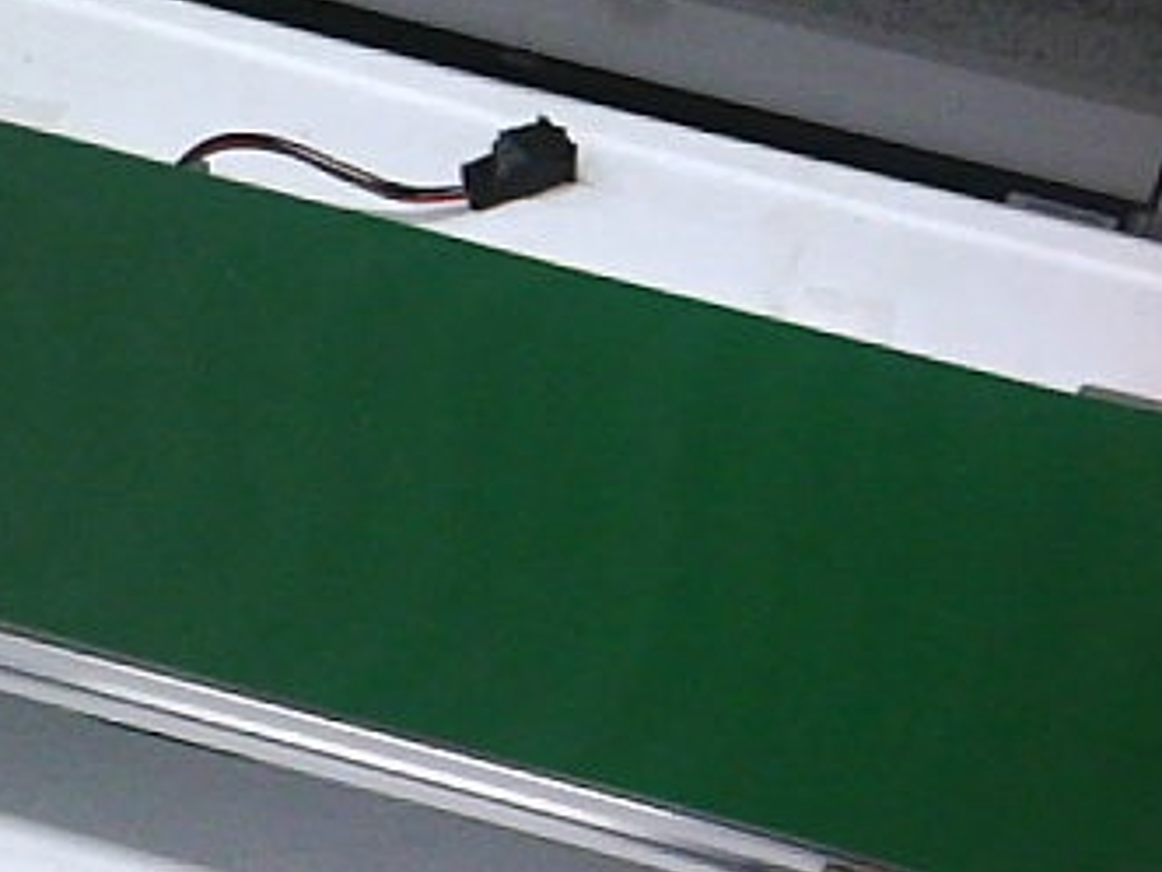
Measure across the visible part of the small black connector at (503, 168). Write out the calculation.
Actual size ≈ 4.0 cm
Edge pixels: (462, 184), (573, 142)
Apparent size = √((573 - 462)² + (184 - 142)²) = 119 px
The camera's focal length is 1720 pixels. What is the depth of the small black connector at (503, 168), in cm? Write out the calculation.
Depth = focal length × actual size / apparent size = 1720 × 4.0 / 119 = 57.8 cm
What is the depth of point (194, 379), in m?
0.394
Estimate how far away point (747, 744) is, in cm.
34.5
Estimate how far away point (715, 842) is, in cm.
33.3
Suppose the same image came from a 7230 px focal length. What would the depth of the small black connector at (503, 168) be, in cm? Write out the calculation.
Depth = focal length × actual size / apparent size = 7230 × 4.0 / 119 = 243.0 cm
